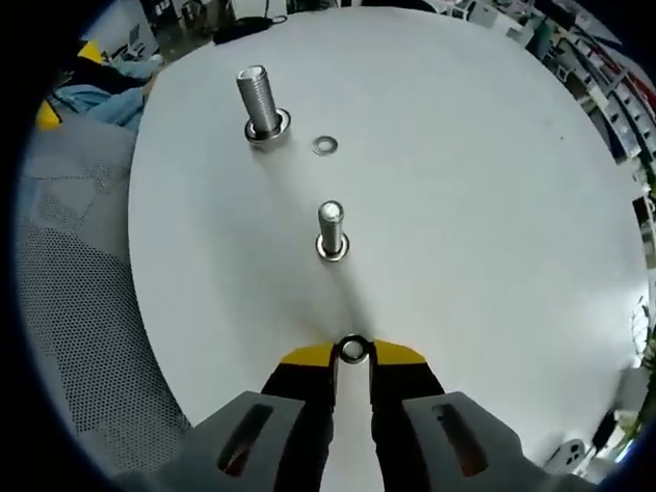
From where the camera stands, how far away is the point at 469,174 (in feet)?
0.499

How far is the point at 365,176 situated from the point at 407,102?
10.6 cm

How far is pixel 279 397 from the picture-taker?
6.0 cm

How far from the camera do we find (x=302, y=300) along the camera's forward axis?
0.438 ft

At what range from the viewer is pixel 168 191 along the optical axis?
0.158 m

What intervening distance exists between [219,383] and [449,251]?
189mm

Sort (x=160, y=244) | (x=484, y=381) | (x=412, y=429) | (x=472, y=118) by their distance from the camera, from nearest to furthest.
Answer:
(x=412, y=429) → (x=484, y=381) → (x=160, y=244) → (x=472, y=118)

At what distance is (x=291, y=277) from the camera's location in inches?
5.39

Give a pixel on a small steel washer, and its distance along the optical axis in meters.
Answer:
[353, 349], 0.124 meters

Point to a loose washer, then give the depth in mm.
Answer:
(326, 145), 160 mm

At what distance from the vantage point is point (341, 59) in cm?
19.5

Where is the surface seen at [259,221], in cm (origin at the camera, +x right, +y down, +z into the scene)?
(-4.7, -1.7, 14.7)

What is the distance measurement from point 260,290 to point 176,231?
90mm

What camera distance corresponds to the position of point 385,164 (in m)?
0.155

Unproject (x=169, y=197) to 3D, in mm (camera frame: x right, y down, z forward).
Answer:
(-141, -43, 156)

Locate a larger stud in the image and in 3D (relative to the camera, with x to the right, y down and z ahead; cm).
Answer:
(259, 103), at (-4.6, -9.3, 11.7)

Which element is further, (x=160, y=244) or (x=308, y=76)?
(x=308, y=76)

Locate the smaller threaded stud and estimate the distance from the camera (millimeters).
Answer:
(332, 229), 90 millimeters

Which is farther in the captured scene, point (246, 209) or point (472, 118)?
point (472, 118)

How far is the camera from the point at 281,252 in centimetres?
14.1

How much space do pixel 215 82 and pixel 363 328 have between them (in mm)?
317
